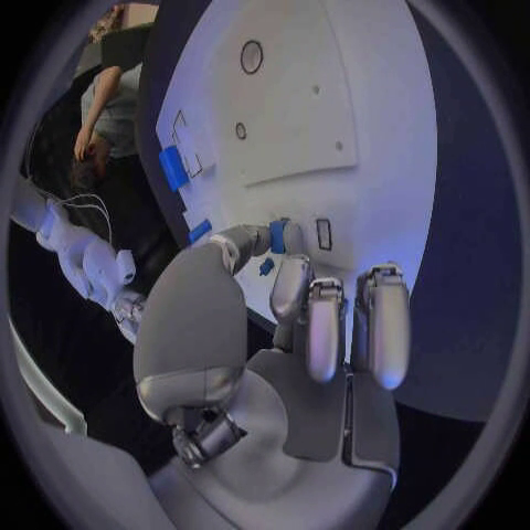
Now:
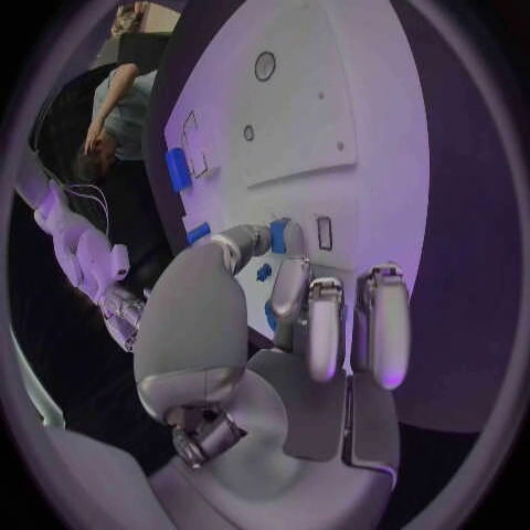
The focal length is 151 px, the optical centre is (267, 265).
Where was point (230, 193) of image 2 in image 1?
[227, 191]
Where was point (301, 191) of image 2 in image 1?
[300, 191]
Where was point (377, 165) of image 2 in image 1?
[379, 166]
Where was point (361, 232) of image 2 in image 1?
[362, 234]
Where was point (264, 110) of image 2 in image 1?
[255, 107]
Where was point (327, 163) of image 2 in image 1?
[325, 164]
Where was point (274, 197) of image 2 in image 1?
[272, 196]
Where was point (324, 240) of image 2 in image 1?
[323, 240]
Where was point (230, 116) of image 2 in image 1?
[220, 114]
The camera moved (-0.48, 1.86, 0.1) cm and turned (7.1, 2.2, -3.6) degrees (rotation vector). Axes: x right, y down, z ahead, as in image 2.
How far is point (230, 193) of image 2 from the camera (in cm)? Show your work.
Match in image 1: (227, 191)
Lens distortion: too large to triangulate
Depth by eye ≈ 18.1 cm
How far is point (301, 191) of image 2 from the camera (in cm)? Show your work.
Match in image 1: (300, 191)
Lens distortion: too large to triangulate
Depth by eye ≈ 12.3 cm
